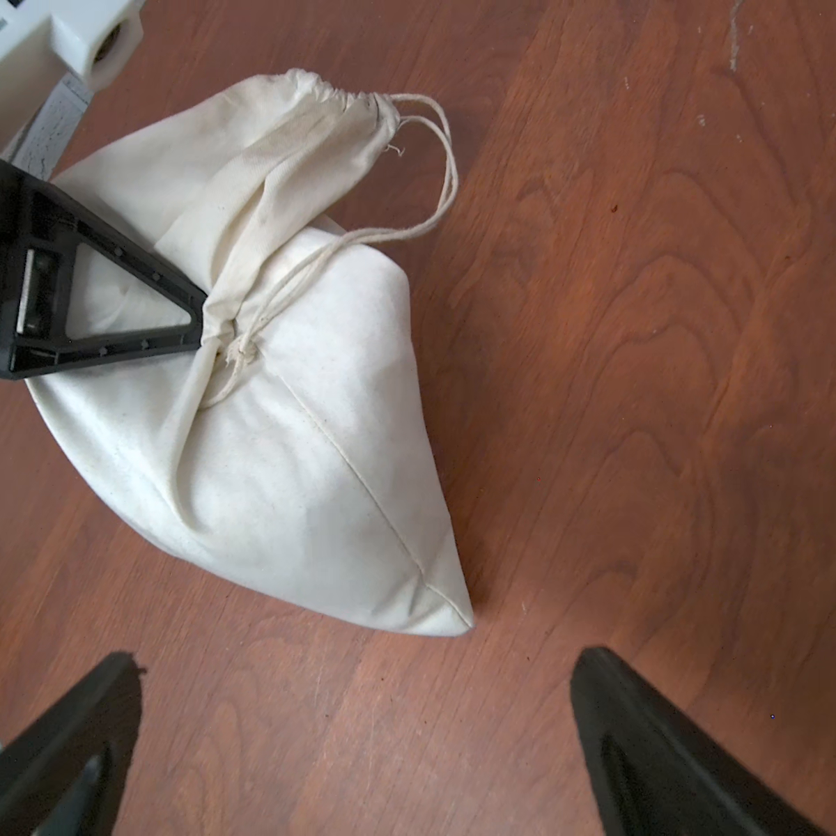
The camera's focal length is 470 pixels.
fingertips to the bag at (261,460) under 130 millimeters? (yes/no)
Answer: Yes.
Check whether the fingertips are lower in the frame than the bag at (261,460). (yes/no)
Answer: Yes.
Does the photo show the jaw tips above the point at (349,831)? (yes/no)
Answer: Yes.
